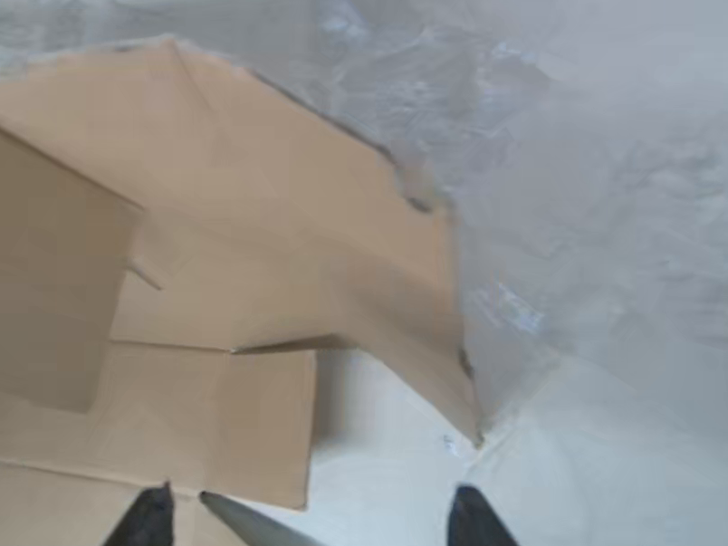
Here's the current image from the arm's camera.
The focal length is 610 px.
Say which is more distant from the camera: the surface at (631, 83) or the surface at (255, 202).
the surface at (631, 83)
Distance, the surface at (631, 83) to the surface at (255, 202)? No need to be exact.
16 cm
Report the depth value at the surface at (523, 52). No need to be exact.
23 cm
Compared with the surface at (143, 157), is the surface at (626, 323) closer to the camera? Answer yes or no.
no
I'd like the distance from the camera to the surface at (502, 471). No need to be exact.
21 cm
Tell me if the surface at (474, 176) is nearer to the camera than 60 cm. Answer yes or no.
yes
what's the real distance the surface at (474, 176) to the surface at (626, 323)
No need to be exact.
7 cm
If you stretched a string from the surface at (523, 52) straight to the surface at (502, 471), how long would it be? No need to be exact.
14 cm
